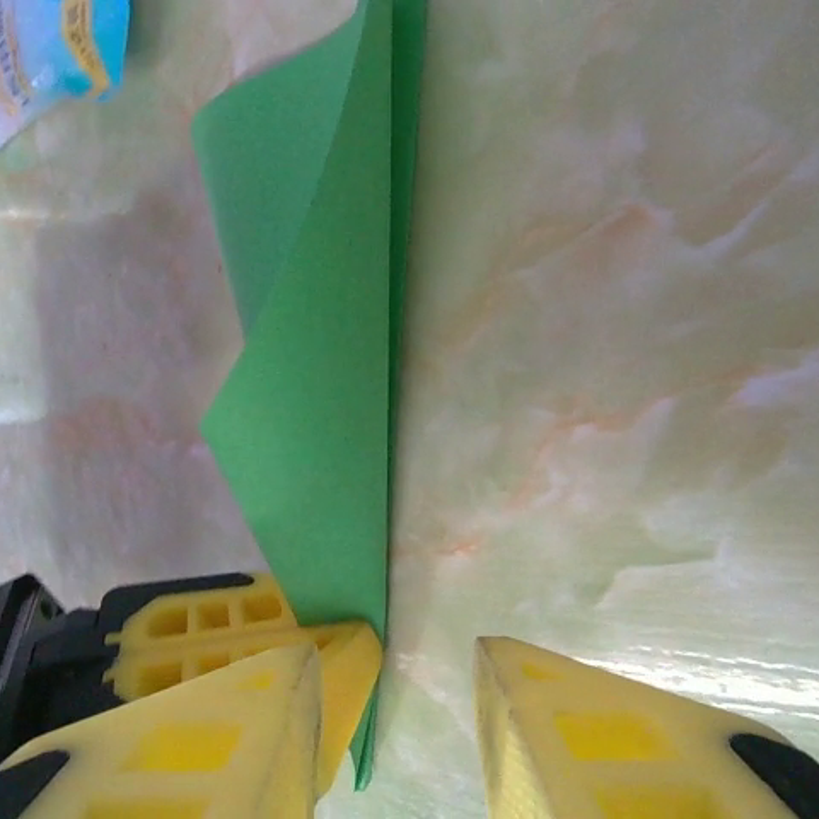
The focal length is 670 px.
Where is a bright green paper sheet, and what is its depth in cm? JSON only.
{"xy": [307, 145], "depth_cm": 15.0}
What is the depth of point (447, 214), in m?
0.138
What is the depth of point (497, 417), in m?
0.140
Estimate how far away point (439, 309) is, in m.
0.145
